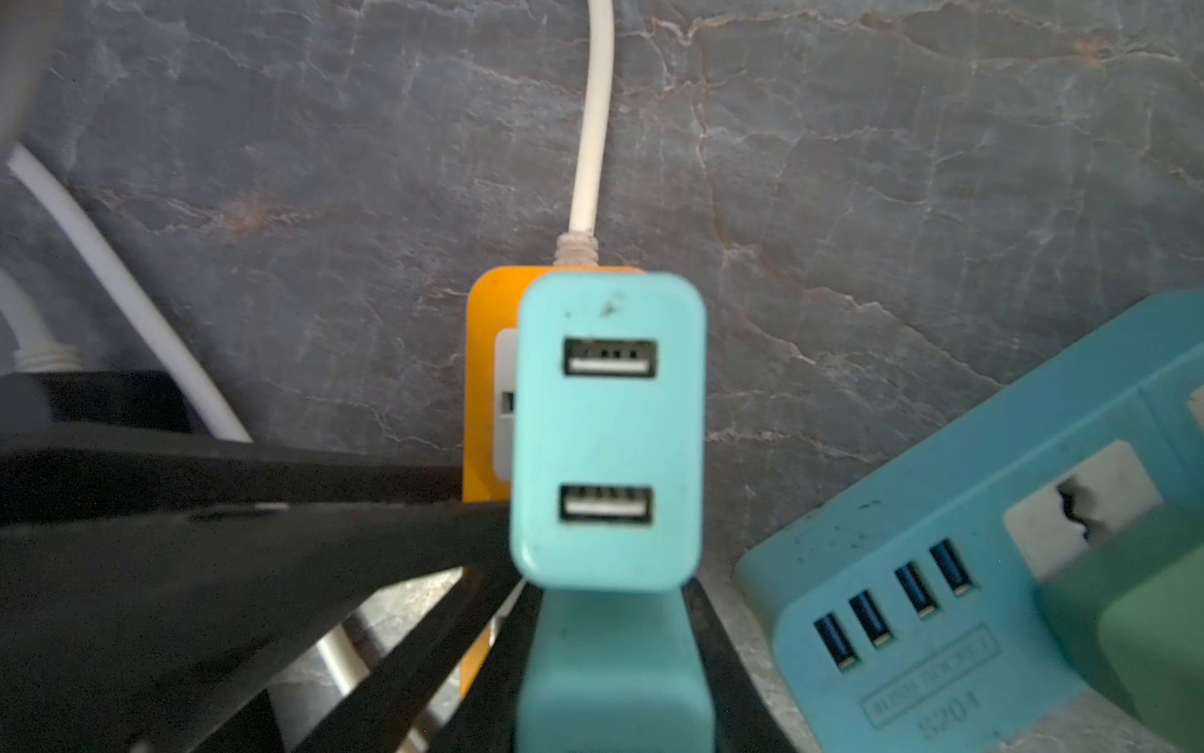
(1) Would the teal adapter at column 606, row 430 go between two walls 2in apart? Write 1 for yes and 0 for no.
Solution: 1
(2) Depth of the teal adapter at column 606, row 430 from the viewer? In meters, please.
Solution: approximately 0.056m
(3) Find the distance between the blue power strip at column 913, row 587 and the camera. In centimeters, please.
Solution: approximately 10.0cm
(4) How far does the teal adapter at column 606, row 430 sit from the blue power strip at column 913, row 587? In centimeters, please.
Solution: approximately 9.4cm
